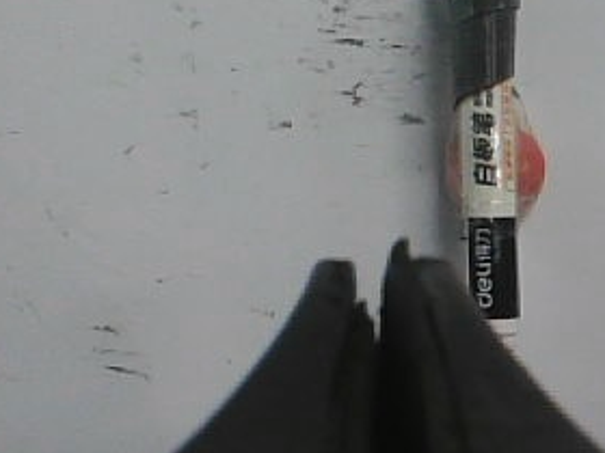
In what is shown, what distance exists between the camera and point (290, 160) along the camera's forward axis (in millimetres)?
329

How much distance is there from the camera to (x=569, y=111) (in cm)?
32.1

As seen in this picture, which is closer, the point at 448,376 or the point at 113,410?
the point at 448,376

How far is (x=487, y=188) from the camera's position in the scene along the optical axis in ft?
0.971

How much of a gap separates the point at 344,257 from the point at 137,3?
0.103 metres

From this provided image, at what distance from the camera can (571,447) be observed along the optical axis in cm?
8.3

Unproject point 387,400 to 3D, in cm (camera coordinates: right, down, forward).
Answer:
(0.9, 1.8, 11.4)

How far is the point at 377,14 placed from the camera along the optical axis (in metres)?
0.325

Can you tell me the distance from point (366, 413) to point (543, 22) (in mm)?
242

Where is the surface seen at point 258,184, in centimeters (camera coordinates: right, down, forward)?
(-1.4, -1.3, 33.0)

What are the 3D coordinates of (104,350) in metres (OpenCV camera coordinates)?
(-0.060, 0.037, 0.337)

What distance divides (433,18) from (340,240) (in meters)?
0.075

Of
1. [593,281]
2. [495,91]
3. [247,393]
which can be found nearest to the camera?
[247,393]

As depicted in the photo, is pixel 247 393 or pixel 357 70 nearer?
pixel 247 393

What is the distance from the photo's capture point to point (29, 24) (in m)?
0.335

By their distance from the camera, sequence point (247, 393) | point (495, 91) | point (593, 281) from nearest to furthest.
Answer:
1. point (247, 393)
2. point (495, 91)
3. point (593, 281)

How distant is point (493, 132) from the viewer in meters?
0.296

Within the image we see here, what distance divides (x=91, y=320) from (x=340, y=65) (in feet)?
0.356

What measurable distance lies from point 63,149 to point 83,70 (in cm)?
2.5

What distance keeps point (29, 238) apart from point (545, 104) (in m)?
0.165

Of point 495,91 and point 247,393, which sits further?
point 495,91

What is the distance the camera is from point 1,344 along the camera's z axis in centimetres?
34.1

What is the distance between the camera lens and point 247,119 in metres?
0.329
